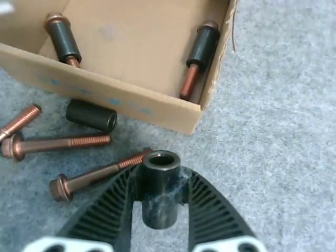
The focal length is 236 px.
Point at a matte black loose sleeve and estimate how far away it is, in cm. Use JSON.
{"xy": [92, 116], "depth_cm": 17.9}
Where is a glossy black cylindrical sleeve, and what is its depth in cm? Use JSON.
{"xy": [158, 194], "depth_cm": 10.9}
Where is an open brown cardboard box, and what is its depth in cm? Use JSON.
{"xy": [116, 96], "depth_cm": 16.3}
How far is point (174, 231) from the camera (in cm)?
16.8
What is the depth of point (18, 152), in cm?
17.0
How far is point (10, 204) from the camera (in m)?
0.169
